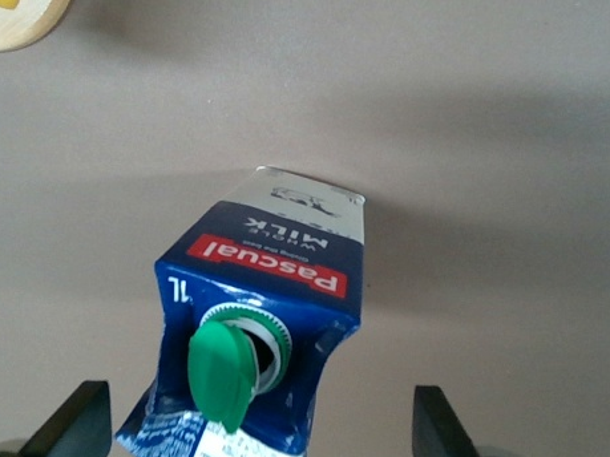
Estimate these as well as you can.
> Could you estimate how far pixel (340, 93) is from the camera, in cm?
32.9 centimetres.
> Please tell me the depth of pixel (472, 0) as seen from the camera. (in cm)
30.6 centimetres.
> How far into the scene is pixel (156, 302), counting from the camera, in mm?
385 millimetres.
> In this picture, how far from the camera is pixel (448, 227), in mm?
346 millimetres.
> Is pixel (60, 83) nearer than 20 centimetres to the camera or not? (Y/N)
N.
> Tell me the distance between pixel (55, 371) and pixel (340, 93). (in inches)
12.3 inches.
